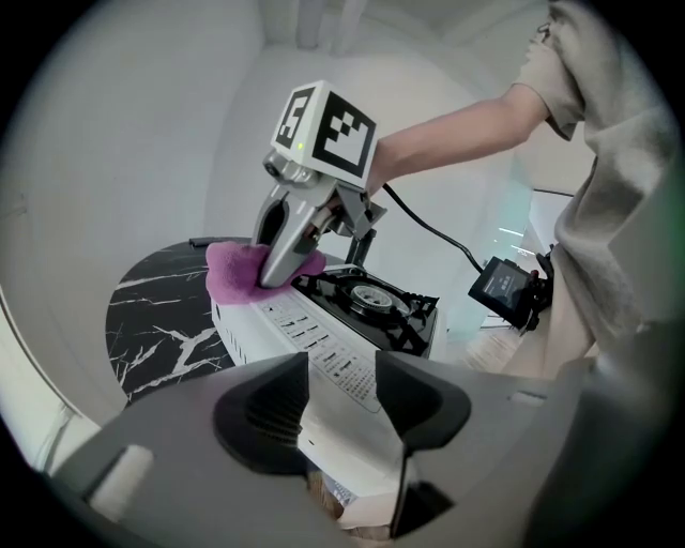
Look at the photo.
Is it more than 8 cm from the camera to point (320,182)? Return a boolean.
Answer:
True
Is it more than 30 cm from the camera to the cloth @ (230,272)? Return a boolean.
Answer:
False
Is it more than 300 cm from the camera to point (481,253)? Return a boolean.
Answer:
False
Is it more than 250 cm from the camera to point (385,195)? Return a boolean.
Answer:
False
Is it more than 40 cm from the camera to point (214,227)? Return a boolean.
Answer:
True
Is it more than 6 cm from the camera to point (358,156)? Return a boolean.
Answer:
True
